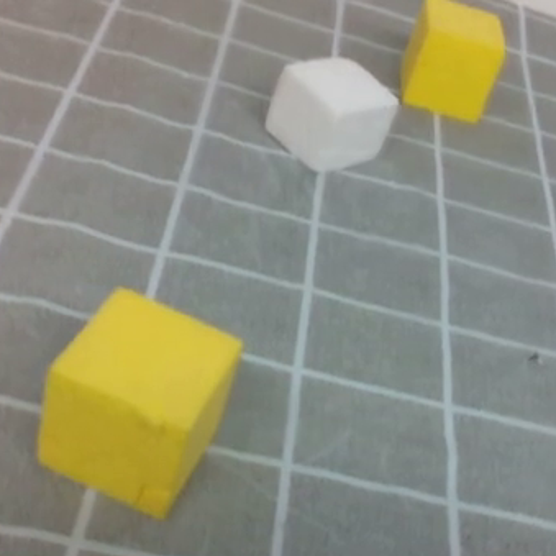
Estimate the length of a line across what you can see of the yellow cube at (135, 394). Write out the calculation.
Actual size ≈ 4.7 cm
Endpoints: (92, 487), (174, 310)
Size in the image = √((174 − 92)² + (487 − 310)²) = 195 px
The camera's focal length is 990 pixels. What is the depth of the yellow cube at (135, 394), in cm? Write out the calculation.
Depth = focal length × actual size ÷ size in the image = 990 × 4.7 ÷ 195 = 23.9 cm
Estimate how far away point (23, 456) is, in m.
0.242
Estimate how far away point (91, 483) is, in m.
0.240
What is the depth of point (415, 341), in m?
0.315
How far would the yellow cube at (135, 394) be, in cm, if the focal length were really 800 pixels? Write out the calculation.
Depth = focal length × actual size ÷ size in the image = 800 × 4.7 ÷ 195 = 19.3 cm
